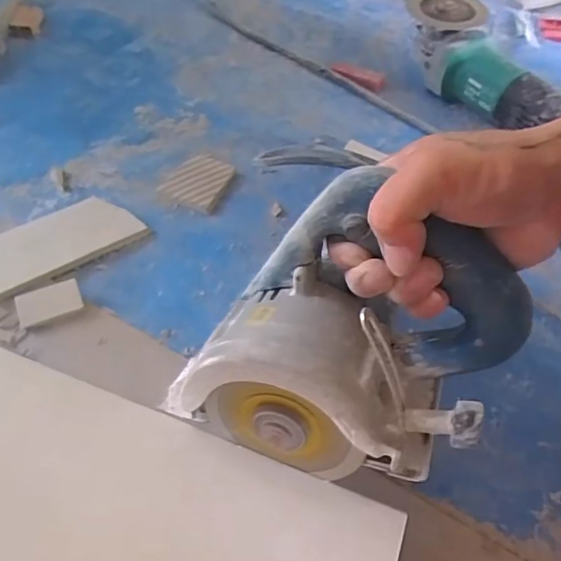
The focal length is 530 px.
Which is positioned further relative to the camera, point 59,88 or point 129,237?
point 59,88

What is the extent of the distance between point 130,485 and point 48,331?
187mm

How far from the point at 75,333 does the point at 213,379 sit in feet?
0.67

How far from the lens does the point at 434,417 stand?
285 millimetres

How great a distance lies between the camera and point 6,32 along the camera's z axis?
69.7 centimetres

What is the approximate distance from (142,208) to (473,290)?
1.189ft

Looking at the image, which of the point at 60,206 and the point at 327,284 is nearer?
the point at 327,284

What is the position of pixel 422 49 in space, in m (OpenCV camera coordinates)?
(0.174, -0.285, 0.668)

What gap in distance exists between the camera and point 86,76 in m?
0.67

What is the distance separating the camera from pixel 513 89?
59.1 cm

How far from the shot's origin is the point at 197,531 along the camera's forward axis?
303 mm

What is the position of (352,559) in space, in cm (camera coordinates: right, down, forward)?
(4.1, 16.0, 30.1)

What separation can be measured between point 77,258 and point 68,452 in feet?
0.72

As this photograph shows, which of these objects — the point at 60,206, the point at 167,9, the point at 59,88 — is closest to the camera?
the point at 60,206

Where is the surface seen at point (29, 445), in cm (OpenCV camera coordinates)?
(-15.8, 10.4, 32.5)

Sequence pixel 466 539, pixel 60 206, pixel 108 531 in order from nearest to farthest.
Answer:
pixel 108 531, pixel 466 539, pixel 60 206

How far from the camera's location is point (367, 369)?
0.29 meters

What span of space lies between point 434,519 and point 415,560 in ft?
0.10

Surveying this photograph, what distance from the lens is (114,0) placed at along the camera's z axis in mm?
789

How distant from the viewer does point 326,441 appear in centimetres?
30.9

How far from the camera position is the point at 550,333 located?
47.0 centimetres

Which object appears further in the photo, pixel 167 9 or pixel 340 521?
pixel 167 9
